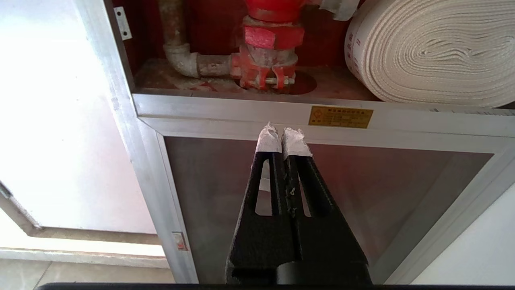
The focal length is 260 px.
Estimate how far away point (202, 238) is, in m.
0.639
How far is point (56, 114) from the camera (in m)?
0.684
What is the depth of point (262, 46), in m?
0.376
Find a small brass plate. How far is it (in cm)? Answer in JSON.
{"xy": [340, 116], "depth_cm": 38.9}
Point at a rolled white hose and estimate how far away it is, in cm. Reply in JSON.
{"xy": [434, 52], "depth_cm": 36.6}
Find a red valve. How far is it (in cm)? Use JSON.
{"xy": [273, 60], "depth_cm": 38.9}
